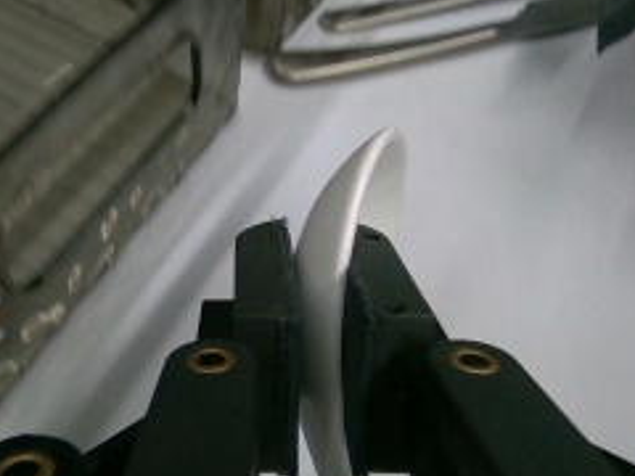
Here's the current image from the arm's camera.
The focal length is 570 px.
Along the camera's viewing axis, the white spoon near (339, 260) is 9 centimeters out.
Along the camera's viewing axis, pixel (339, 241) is 9 centimeters out.
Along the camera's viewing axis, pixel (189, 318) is 18 centimeters out.
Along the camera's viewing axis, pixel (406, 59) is 25 centimeters out.
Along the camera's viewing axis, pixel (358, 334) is 8 centimeters out.
